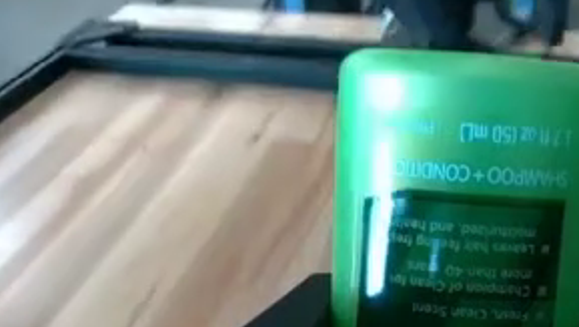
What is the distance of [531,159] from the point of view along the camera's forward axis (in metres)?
0.080

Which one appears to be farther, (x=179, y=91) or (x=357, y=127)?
(x=179, y=91)

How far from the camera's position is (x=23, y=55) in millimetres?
2933

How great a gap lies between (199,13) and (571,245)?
2.327ft

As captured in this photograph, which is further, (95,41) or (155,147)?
(95,41)

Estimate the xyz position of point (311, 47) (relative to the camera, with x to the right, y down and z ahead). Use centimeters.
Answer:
(2.4, -11.4, 64.9)

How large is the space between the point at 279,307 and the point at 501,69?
0.044m

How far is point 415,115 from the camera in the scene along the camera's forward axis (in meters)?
0.083

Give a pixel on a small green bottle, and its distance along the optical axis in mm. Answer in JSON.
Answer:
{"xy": [471, 279], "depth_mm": 82}

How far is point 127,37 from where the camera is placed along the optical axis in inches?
27.83

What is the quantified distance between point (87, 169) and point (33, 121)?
109 millimetres

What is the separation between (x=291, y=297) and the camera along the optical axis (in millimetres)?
95

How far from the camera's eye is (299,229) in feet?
1.423

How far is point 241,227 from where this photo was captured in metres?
0.443

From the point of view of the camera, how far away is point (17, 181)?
0.520 meters

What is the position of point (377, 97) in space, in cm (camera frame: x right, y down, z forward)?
(1.2, -0.9, 8.6)

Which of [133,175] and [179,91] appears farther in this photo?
[179,91]

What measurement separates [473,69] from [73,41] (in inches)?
26.49
